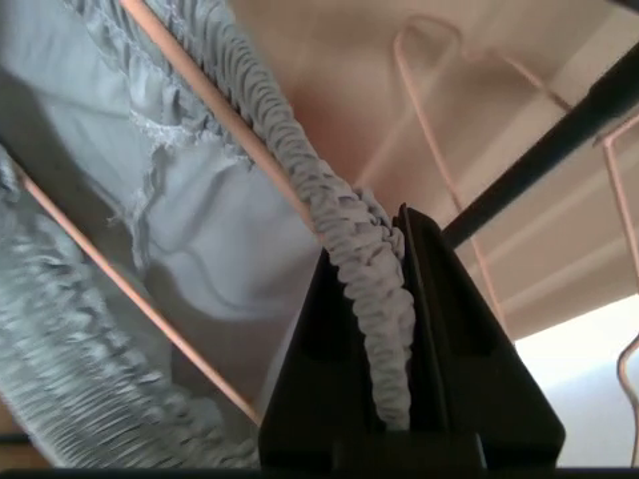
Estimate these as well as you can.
Q: Let me check the distance from the surface at (366, 181) to the surface at (470, 166).
A: approximately 159mm
Q: Identify the one closer to the camera: the surface at (470, 166) or the surface at (317, 100).
A: the surface at (317, 100)
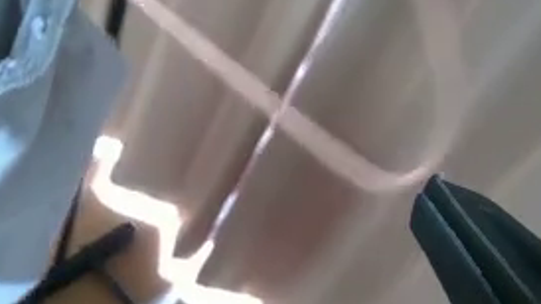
Q: Let me check the distance from the surface at (289, 93) to the surface at (200, 204).
A: approximately 342mm
Q: Identify the one closer to the camera: the surface at (324, 8) or the surface at (91, 285).
A: the surface at (324, 8)
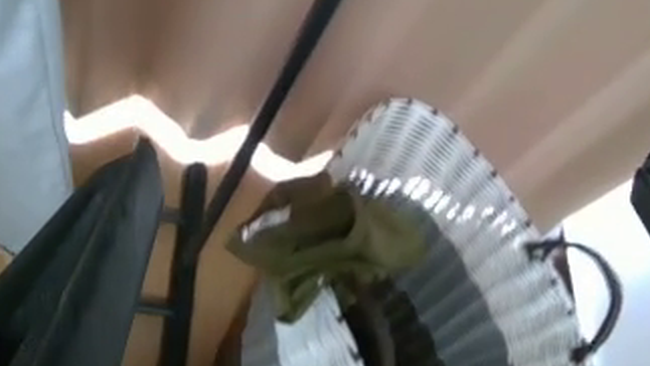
Q: Let me check the distance from the surface at (262, 238) to the surface at (417, 312).
A: approximately 402mm
Q: Identify the one closer to the camera: the surface at (194, 288) or the surface at (262, 238).
A: the surface at (262, 238)
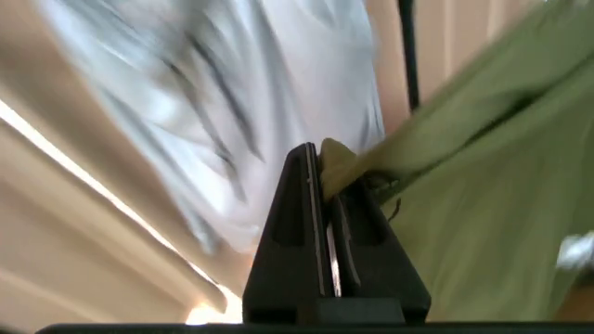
Q: Let me check the distance from the surface at (96, 233) to the surface at (136, 288).
A: approximately 228mm
Q: Identify the one closer to the camera: the surface at (107, 211) or the surface at (136, 288).
A: the surface at (107, 211)
